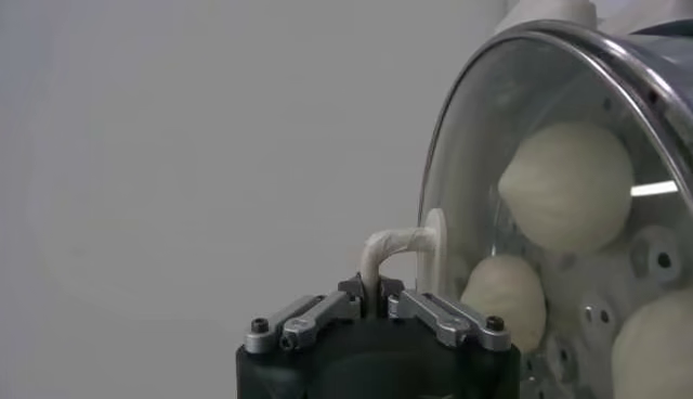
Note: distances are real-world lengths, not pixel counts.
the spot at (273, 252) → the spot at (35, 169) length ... 0.33 metres
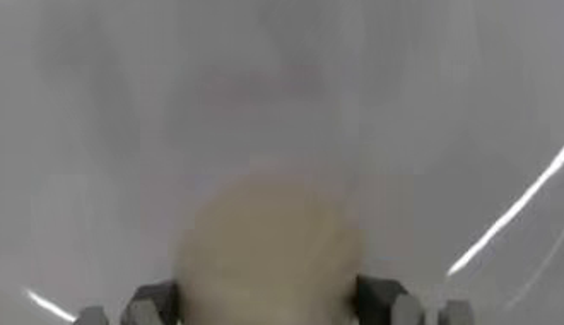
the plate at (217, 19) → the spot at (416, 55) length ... 0.09 metres
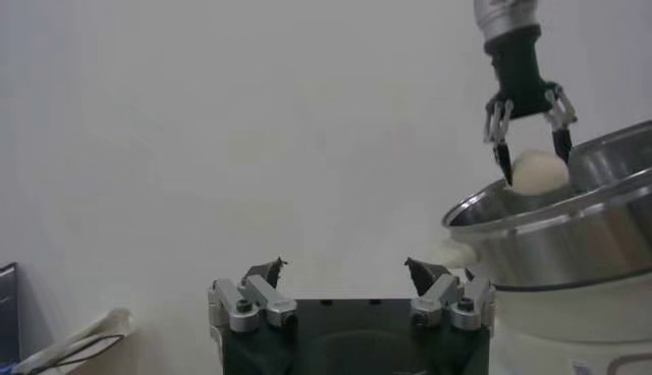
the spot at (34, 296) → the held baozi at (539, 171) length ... 0.98 metres
